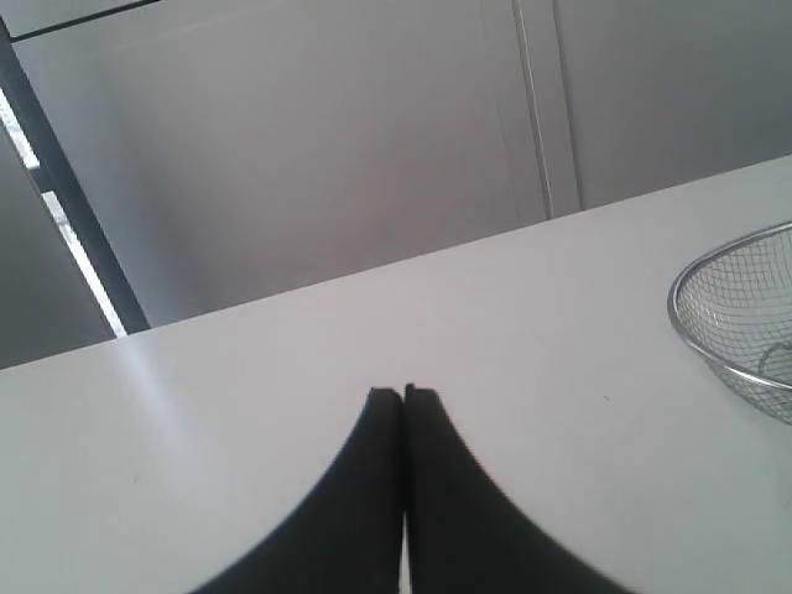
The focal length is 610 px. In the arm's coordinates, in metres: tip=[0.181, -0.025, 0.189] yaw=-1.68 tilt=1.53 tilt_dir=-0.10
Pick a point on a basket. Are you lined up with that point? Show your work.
Basket: at (730, 302)
Where the gripper would land if lowered straight down: below the picture
Error right in the picture ≈ 0.210 m
Error up in the picture ≈ 0.297 m
Picture right, in the arm's axes = (cos(yaw), sin(yaw)) = (cos(-1.68), sin(-1.68)) = (-0.109, -0.994)
Picture up, in the arm's axes = (-sin(yaw), cos(yaw)) = (0.994, -0.109)
Move = error right × picture right + error up × picture up = 0.210 × (-0.109, -0.994) + 0.297 × (0.994, -0.109) = (0.272, -0.241) m
Target = tip + move = (0.181, -0.025) + (0.272, -0.241) = (0.453, -0.266) m
Length of the move = √(0.272² + (-0.241)²) = 0.363 m
Lined up (within 0.02 m)? 0.363 ≥ 0.02, so no
